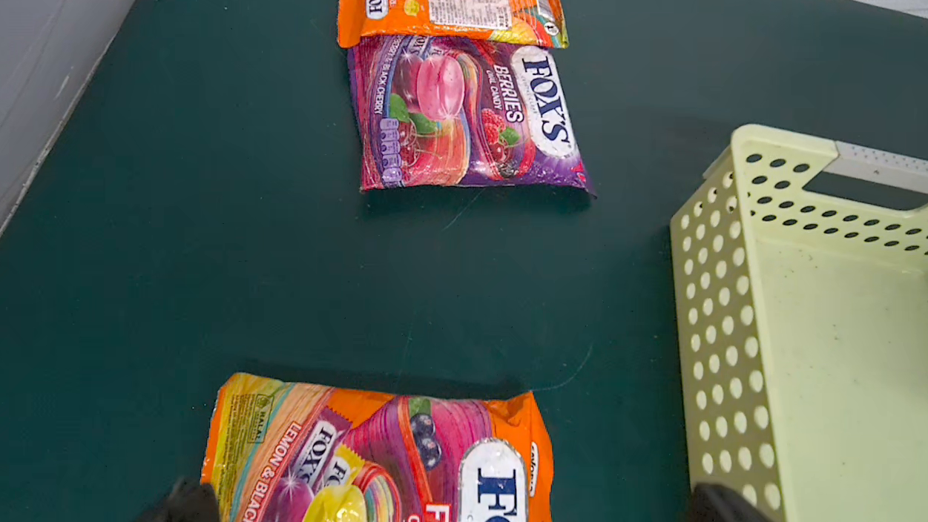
> Which vertical edge of the picture, right or left, is nearest to the basket at [922, 394]?
right
> Suppose the planner flips the frame vertically. Which side, left or right, holds the basket at [922, 394]?
right
